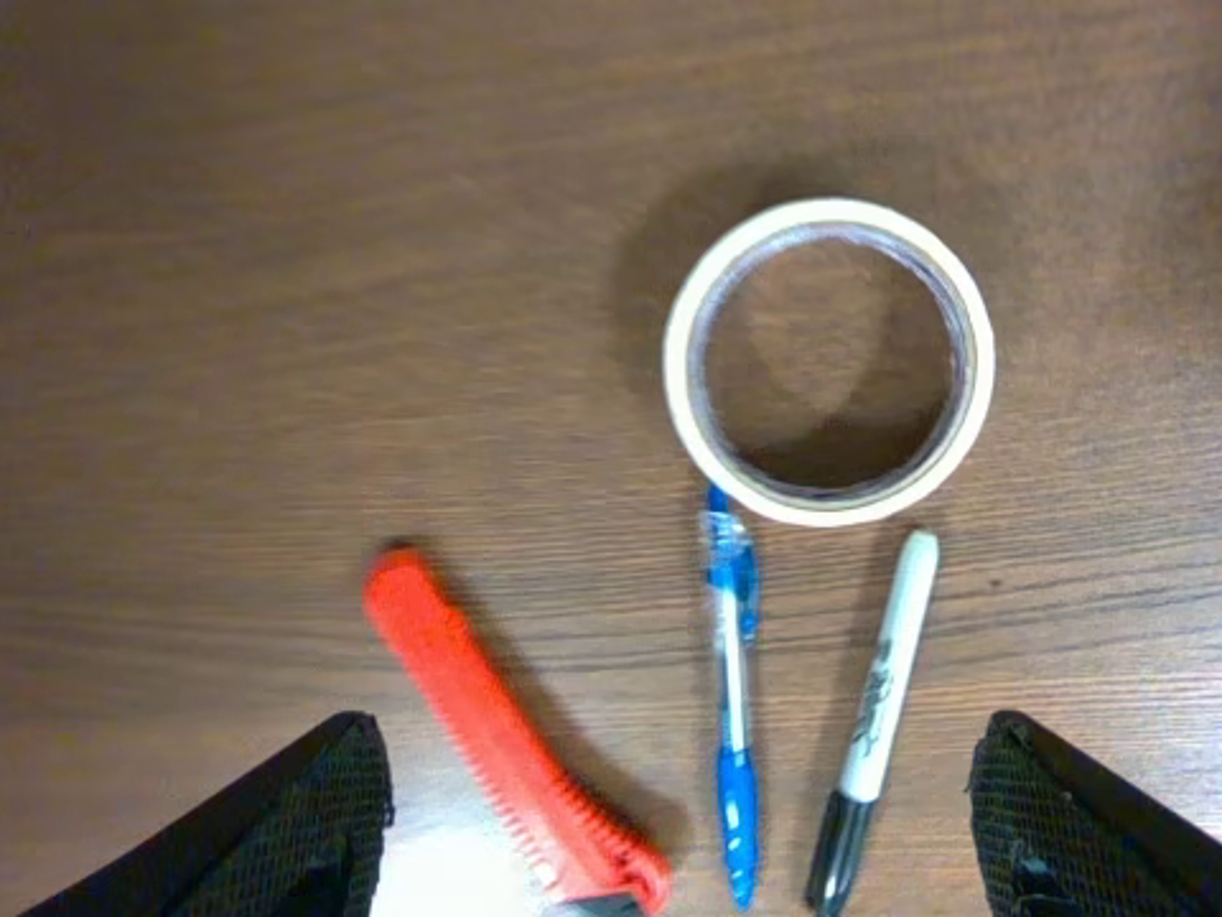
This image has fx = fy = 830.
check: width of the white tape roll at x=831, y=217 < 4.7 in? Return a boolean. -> True
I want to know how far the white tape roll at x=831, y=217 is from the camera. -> 9.2 in
